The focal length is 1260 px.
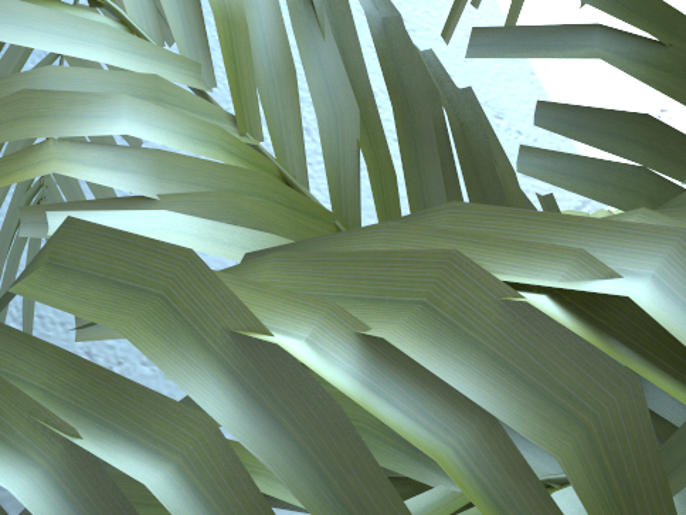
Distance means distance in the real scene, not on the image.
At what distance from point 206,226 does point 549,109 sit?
94mm

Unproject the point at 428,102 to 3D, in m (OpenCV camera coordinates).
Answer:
(0.02, -0.04, 0.36)

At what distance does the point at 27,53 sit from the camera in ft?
2.15

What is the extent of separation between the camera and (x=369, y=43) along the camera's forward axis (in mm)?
1241

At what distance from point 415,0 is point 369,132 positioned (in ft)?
3.21

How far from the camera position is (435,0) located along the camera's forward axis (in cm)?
131

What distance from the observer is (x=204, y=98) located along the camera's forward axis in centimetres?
34

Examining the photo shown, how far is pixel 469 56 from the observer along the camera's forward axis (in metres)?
0.33

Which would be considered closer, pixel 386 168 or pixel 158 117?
pixel 158 117

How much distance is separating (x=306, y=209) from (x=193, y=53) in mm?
53

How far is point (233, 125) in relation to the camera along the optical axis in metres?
0.34

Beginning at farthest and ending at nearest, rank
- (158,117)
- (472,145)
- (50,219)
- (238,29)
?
(472,145) > (238,29) > (158,117) > (50,219)

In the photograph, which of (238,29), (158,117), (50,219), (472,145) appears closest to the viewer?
(50,219)

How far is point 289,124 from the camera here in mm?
350

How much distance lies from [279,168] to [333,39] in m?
0.04

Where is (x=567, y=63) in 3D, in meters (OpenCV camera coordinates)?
(0.23, -0.20, 1.30)

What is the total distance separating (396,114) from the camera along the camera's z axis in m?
0.36

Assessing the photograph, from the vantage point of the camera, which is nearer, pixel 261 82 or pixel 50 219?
pixel 50 219

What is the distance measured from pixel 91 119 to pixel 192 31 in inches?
1.8

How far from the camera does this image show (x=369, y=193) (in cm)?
111

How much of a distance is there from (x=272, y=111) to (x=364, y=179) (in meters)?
0.77

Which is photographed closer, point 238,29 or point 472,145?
point 238,29

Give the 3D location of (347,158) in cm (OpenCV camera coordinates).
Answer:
(0, -3, 35)
